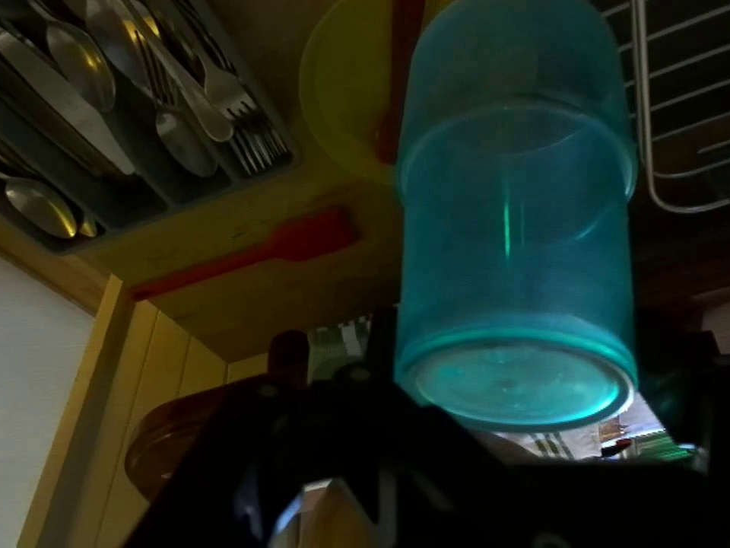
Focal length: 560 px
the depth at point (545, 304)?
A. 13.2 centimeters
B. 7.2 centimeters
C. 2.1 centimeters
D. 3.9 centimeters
A.
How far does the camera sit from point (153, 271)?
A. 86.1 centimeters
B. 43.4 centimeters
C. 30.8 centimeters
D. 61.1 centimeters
D.
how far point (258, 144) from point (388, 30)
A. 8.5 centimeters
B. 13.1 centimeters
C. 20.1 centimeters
B.
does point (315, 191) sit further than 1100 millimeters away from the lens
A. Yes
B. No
B.
